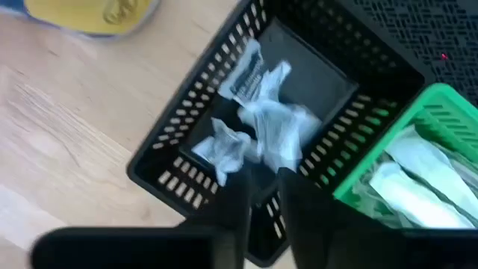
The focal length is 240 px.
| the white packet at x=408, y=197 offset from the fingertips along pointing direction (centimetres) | 3 |
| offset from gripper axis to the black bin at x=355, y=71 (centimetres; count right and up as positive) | (+7, +4) |
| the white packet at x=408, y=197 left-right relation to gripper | right |
